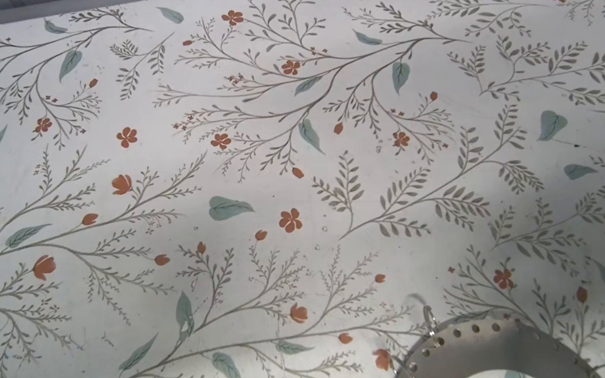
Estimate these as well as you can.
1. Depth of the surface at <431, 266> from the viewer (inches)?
It's 9.9 inches away.
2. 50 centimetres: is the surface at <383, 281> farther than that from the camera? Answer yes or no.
No
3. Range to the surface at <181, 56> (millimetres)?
That's 308 millimetres.
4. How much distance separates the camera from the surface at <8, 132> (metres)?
That's 0.255 metres.
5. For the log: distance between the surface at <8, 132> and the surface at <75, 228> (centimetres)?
Straight line: 10.5 centimetres.
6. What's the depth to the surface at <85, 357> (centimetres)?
Looks like 19.4 centimetres.
